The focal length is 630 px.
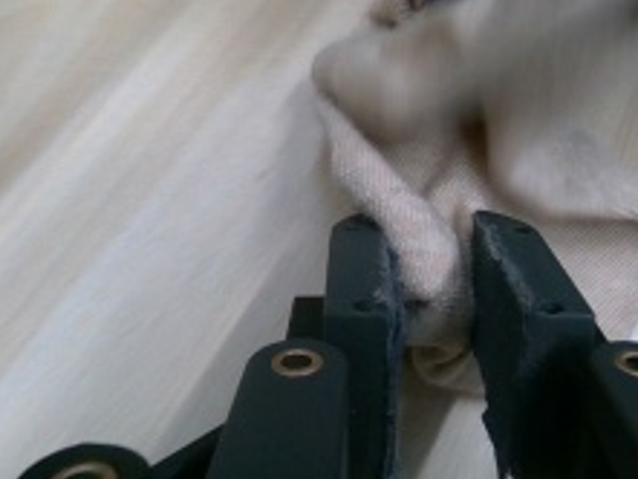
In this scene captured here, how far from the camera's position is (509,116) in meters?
0.097

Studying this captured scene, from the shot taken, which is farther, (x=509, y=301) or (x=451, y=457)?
(x=451, y=457)

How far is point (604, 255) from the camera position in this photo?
0.362 feet

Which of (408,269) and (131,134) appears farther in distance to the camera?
(131,134)

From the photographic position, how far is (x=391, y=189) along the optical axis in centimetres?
9.5

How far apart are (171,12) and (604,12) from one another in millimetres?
102

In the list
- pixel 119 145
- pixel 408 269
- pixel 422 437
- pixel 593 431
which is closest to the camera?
pixel 593 431

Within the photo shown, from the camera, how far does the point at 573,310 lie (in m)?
0.070

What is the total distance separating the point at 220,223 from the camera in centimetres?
12.7

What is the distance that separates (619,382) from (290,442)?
3.4 cm

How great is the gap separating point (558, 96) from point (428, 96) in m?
0.021

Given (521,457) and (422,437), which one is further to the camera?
(422,437)

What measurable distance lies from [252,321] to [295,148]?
1.53 inches

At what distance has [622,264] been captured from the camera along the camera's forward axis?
110 millimetres

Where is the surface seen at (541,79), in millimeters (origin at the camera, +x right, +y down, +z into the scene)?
(33, -24, 91)

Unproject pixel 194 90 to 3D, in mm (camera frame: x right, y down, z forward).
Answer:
(-27, -33, 140)

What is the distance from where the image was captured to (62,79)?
0.458 feet

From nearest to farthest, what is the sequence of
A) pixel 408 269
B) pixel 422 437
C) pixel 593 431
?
pixel 593 431, pixel 408 269, pixel 422 437

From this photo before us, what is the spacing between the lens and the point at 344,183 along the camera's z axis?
9.9 cm

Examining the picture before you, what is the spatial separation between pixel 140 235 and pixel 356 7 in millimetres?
76

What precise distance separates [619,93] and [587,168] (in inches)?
1.74

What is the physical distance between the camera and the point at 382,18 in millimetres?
143

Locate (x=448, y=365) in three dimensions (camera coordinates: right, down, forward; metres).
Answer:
(0.021, 0.020, 0.101)
